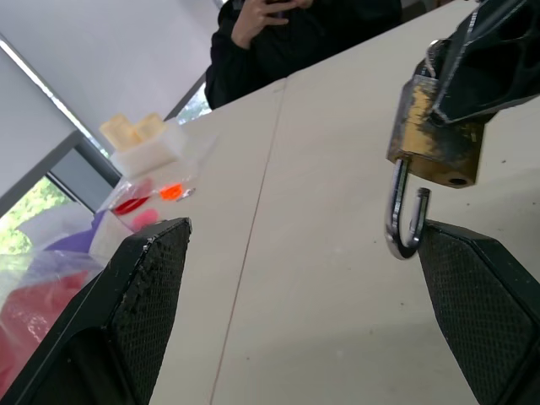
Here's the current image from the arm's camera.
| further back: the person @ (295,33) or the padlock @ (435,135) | the person |
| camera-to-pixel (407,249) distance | 9.2 centimeters |
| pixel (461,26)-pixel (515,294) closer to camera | pixel (515,294) |
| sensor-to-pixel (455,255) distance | 7.8 centimeters |
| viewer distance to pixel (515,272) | 6.6 centimeters |
